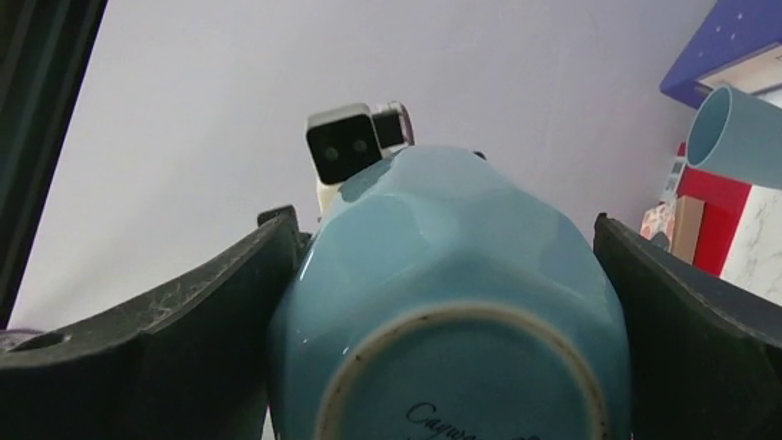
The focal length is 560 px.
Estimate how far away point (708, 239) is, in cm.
65.4
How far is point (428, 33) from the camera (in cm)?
85.1
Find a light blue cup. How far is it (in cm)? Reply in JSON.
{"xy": [449, 352], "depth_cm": 8.8}
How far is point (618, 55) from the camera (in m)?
0.840
